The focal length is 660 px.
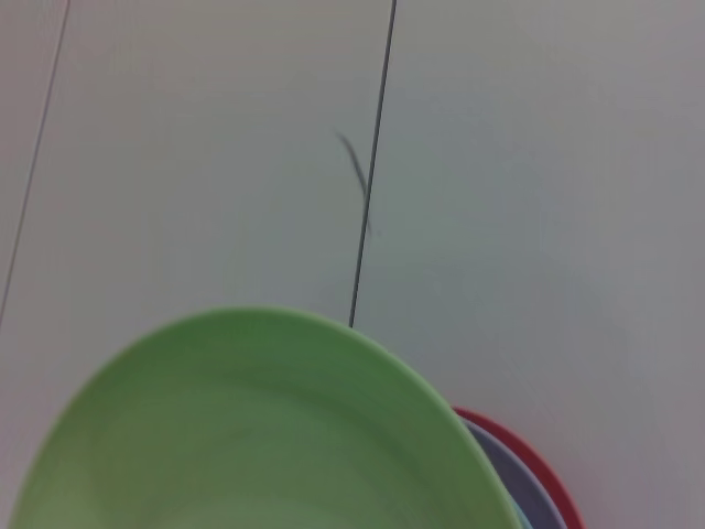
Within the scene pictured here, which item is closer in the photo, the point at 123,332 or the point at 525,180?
the point at 525,180

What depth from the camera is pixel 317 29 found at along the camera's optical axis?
1.887 ft

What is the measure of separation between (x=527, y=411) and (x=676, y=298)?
120mm

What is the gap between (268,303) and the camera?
0.557 metres

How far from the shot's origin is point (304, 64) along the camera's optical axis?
22.62 inches

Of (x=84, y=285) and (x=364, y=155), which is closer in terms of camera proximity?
(x=364, y=155)

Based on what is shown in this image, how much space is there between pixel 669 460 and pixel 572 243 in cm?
14.9

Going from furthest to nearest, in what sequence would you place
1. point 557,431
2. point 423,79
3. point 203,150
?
point 203,150
point 423,79
point 557,431

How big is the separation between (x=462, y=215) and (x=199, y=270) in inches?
9.55

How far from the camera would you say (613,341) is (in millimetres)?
436

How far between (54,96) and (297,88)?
0.289 meters

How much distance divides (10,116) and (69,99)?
80 mm

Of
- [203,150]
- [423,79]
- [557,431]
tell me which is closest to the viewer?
[557,431]

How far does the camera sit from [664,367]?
1.387 feet

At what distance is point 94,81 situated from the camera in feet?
2.216

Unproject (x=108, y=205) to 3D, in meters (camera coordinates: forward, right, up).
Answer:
(0.643, -0.241, 0.058)

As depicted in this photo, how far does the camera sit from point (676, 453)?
41.2 centimetres

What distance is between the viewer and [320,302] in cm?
53.6

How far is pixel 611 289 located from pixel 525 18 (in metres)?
0.211

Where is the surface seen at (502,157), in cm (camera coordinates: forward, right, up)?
(48.6, 10.4, 7.9)

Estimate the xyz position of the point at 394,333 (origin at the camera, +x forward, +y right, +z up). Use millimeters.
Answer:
(498, 26, -50)

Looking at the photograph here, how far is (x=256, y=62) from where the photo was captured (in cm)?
59.6
